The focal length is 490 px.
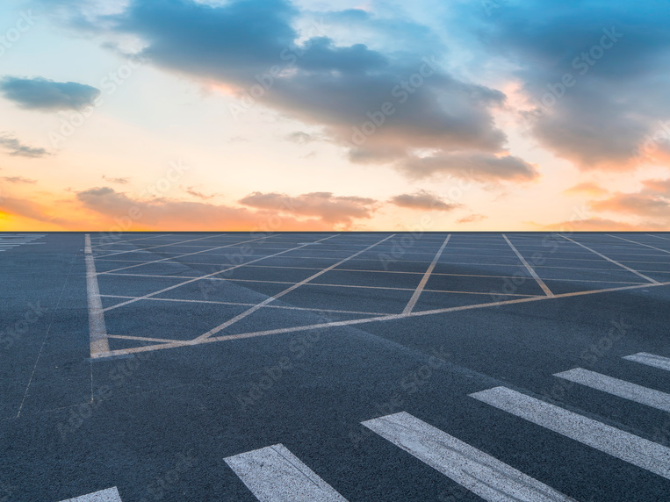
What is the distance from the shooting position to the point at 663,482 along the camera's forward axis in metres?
3.61

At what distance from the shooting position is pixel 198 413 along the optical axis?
4.57 metres

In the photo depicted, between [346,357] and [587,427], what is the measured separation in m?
2.82

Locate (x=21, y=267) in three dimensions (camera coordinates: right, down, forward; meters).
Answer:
(-9.31, 0.49, 14.60)

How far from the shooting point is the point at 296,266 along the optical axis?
1589cm

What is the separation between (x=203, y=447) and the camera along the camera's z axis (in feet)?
12.9

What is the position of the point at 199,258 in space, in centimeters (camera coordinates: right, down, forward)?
(-493, 28, 1797)

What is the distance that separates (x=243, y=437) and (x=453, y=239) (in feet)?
91.9

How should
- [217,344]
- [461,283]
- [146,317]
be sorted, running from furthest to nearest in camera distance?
[461,283]
[146,317]
[217,344]

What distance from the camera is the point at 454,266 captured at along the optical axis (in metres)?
16.3

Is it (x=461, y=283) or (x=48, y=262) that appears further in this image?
(x=48, y=262)

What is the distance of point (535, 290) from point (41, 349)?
10.2 metres

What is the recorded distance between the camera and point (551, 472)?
3.65m

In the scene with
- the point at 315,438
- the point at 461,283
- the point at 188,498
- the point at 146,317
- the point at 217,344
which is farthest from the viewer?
the point at 461,283

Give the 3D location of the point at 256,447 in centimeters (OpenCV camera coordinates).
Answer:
(-62, 156, 394)

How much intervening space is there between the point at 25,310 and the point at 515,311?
355 inches

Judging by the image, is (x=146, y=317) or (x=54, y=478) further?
(x=146, y=317)

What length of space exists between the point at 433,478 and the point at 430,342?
11.9 feet

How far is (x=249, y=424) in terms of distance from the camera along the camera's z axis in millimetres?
4366

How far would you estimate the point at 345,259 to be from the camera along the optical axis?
59.8ft

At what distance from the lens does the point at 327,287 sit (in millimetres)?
11806

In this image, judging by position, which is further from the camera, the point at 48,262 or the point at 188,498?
the point at 48,262

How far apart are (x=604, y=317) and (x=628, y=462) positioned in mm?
5830
